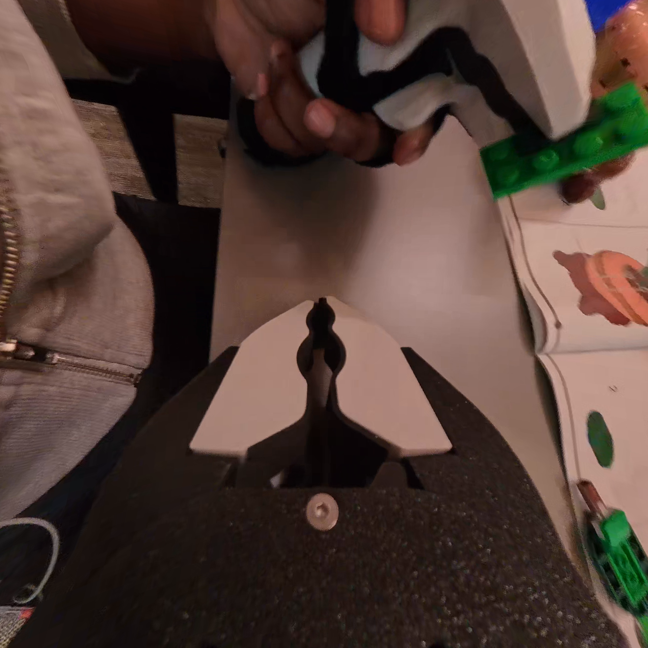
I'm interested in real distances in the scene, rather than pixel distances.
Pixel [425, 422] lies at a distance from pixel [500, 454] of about 1.7 centimetres.
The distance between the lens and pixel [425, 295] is 16.2 centimetres.
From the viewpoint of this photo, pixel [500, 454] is 6.3 centimetres away.
